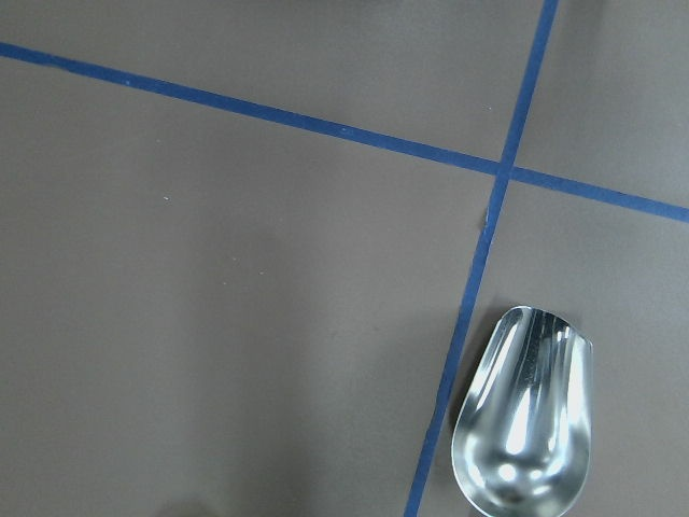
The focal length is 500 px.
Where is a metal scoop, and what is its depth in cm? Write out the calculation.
Pixel: (522, 431)
Edges: (461, 411), (589, 412)
Size in the image = √((589 − 461)² + (412 − 411)²) = 128 px
True size ≈ 9.4 cm
Depth = focal length × true size ÷ size in the image = 500 × 9.4 ÷ 128 = 36.7 cm
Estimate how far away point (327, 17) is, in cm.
36.3
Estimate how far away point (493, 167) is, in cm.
36.9
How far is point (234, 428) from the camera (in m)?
0.388
